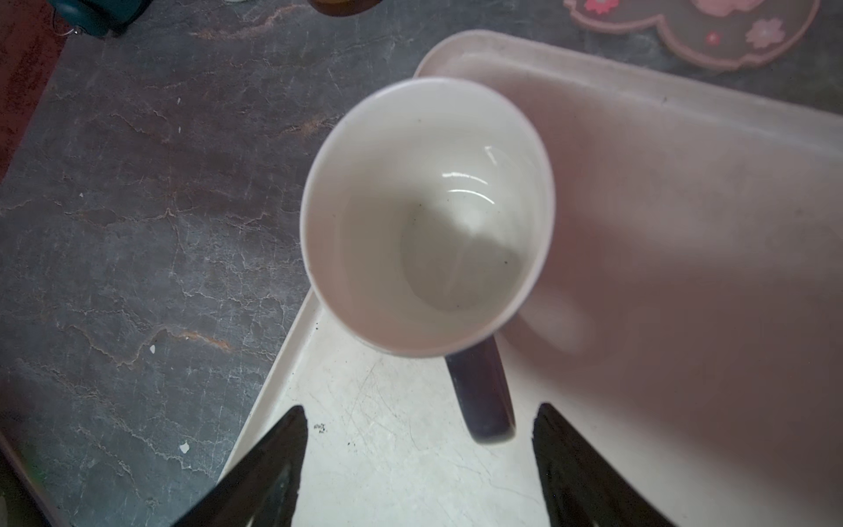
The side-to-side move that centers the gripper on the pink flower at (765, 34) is seven inches to the right.
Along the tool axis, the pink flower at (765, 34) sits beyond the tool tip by five inches.
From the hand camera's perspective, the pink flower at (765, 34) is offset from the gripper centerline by five inches up.
